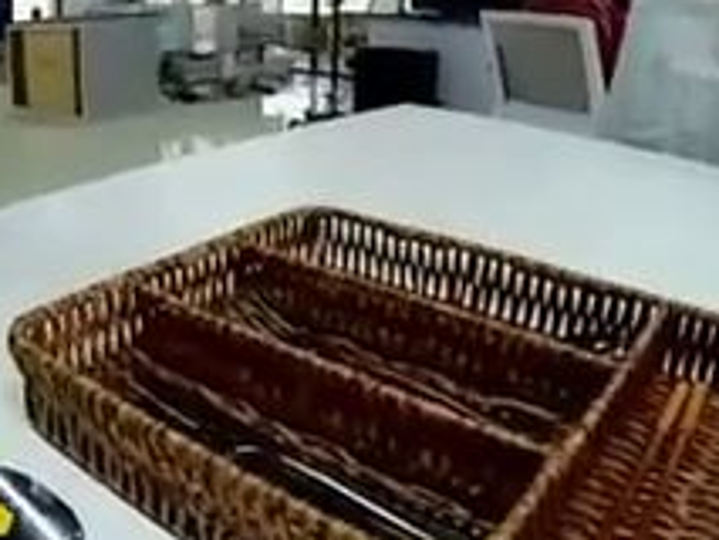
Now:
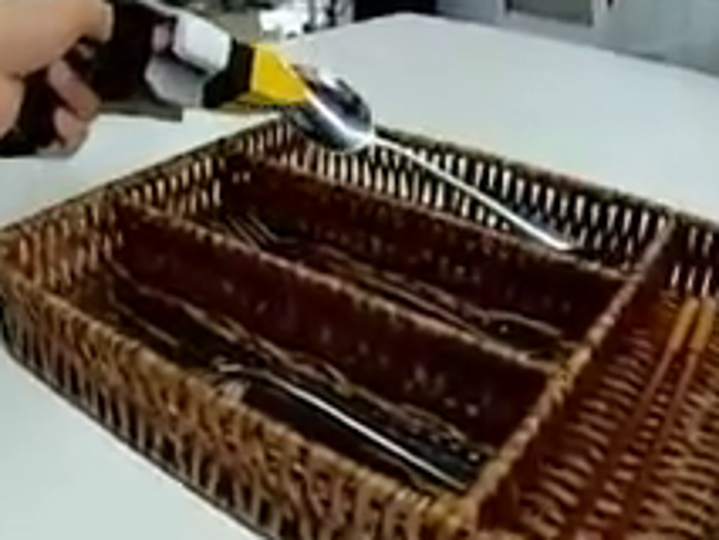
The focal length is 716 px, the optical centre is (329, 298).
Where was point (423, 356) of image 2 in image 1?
[429, 439]
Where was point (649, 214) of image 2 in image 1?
[642, 304]
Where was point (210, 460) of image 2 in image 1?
[231, 535]
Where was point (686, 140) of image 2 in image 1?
[680, 227]
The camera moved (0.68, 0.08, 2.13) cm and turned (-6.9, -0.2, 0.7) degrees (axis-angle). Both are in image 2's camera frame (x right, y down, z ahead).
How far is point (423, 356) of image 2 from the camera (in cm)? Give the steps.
In image 1: (429, 439)
Lens distortion: small
Corrected for the turn = (429, 439) rotated by (6.9, 0.2, -0.7) degrees = (431, 350)
Disparity in x = 431 - 423 = 8 px, too small to triangulate
Estimated depth ≈ 27.4 cm
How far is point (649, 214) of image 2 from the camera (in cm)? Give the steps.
In image 1: (642, 304)
Lens distortion: too large to triangulate
Estimated depth ≈ 35.6 cm
